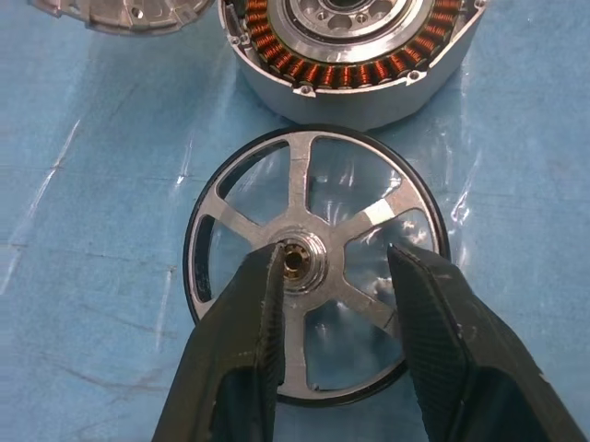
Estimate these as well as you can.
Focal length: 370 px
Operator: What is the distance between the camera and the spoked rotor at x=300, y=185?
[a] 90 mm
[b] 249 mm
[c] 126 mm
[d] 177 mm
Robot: [c]
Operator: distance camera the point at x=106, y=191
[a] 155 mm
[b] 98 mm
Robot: [a]
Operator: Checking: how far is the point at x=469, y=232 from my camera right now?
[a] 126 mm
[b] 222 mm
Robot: [a]
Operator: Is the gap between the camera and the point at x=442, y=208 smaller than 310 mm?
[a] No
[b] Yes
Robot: [b]
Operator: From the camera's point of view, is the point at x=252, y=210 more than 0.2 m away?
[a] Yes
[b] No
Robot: [b]
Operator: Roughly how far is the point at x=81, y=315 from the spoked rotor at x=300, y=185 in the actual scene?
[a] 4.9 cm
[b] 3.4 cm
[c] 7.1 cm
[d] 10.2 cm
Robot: [d]
